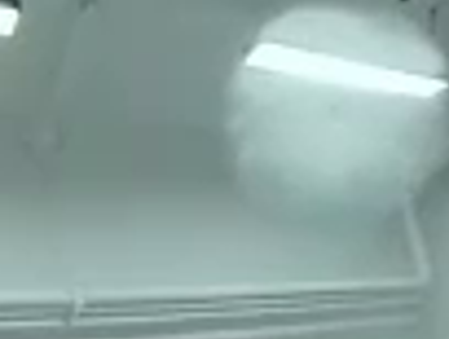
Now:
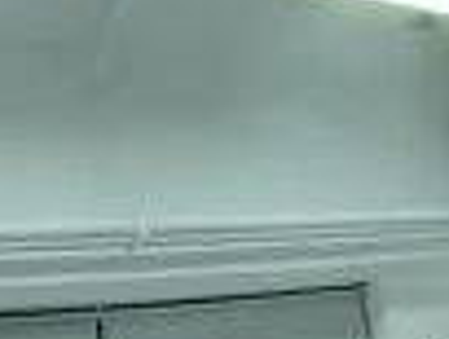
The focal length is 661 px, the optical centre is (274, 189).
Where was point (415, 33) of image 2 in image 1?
[349, 108]
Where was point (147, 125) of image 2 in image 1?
[85, 196]
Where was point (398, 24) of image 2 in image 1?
[331, 100]
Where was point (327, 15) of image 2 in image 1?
[263, 90]
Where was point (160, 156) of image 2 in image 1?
[97, 227]
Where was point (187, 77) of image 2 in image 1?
[125, 148]
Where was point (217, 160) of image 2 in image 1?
[154, 232]
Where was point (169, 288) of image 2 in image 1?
out of view
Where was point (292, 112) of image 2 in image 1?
[229, 184]
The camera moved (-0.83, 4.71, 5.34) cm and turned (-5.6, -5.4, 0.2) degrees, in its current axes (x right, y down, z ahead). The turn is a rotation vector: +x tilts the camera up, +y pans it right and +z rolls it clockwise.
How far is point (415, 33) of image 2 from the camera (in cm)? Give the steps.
Match in image 1: (349, 108)
Lens distortion: too large to triangulate
Depth ~ 449.2 cm
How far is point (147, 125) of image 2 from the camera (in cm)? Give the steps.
Match in image 1: (85, 196)
Lens distortion: small
Corrected for the turn = (85, 196) rotated by (5.6, 5.4, -0.2) degrees = (150, 132)
Disparity in y = 132 - 125 = 7 px, too small to triangulate
Depth ~ 376.6 cm
